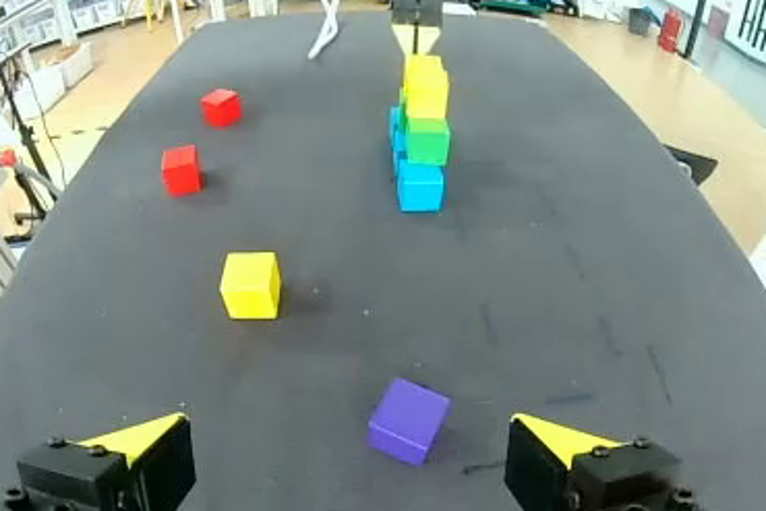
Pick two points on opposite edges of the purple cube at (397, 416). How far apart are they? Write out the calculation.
Actual size ~ 3.1 cm
Edges: (376, 406), (436, 435)
Apparent size = sqrt((436 - 376)**2 + (435 - 406)**2) = 67 px
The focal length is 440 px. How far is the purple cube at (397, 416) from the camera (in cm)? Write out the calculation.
Distance from the camera = focal length * actual size / apparent size = 440 * 3.1 / 67 = 20.4 cm
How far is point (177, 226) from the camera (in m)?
0.329
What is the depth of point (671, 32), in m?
2.986
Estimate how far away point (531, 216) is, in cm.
33.3
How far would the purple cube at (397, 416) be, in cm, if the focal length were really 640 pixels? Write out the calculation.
Distance from the camera = focal length * actual size / apparent size = 640 * 3.1 / 67 = 29.6 cm
